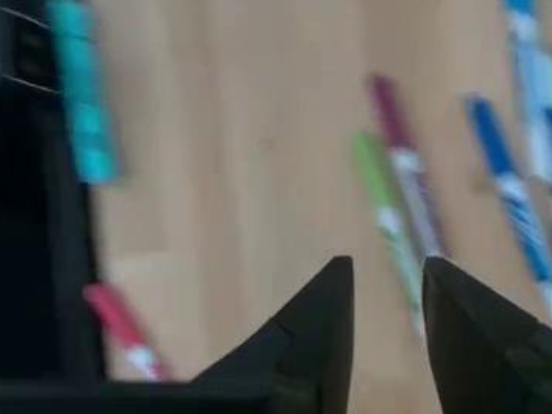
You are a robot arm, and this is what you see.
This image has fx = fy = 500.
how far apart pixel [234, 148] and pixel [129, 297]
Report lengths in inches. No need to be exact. 4 inches
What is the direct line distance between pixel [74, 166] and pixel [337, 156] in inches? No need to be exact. 7 inches
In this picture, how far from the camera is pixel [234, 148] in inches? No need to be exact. 12 inches
